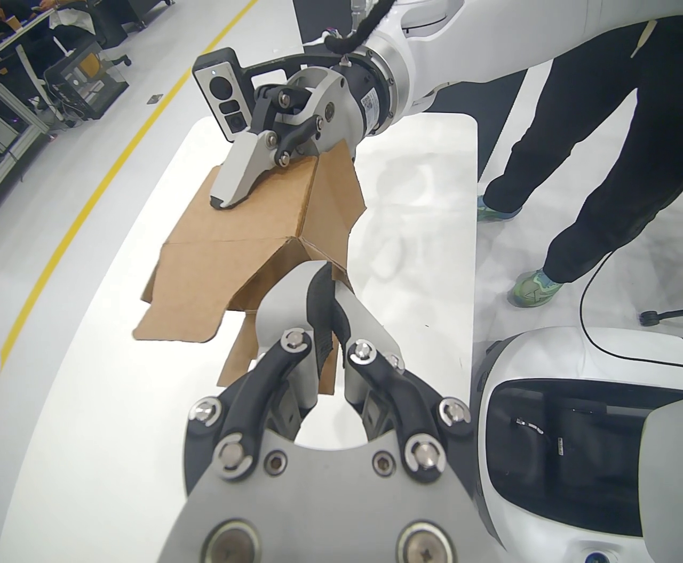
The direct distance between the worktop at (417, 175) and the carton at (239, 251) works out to 36.8cm.
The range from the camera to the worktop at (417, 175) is 40.8cm.
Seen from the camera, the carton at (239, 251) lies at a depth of 13.2cm.
